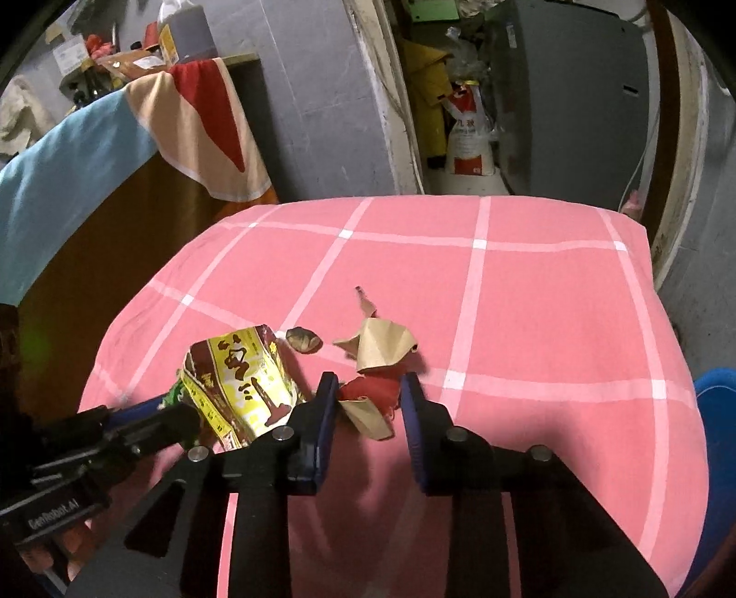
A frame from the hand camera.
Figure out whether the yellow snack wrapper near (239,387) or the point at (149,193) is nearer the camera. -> The closer one is the yellow snack wrapper near (239,387).
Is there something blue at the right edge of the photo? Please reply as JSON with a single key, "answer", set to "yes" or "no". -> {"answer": "yes"}
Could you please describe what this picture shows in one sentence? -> A black two-jawed gripper reaches over a cloth-covered surface holding a crumpled wrapper, torn scraps and a small brown object, with a cluttered room behind.
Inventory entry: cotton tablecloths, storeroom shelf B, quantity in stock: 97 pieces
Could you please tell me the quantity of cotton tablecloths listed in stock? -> 97 pieces
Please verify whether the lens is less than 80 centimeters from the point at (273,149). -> Yes
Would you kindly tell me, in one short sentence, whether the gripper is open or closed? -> The gripper is partly open, with a gap between its jaws.
